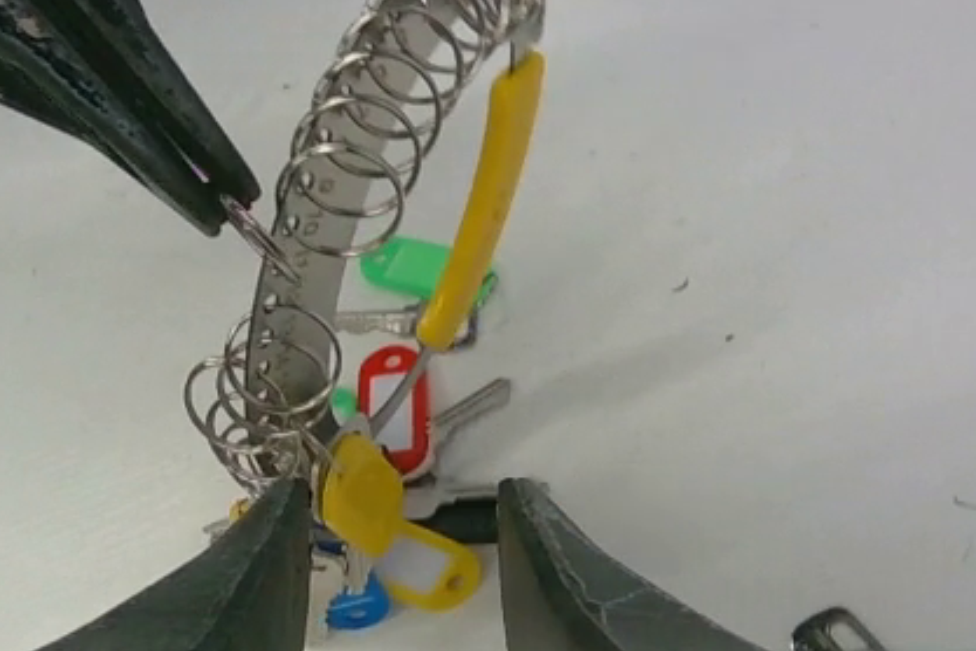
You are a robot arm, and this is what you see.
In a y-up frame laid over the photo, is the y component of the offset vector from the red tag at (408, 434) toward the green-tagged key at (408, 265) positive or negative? positive
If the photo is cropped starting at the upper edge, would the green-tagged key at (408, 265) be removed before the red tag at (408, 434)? yes
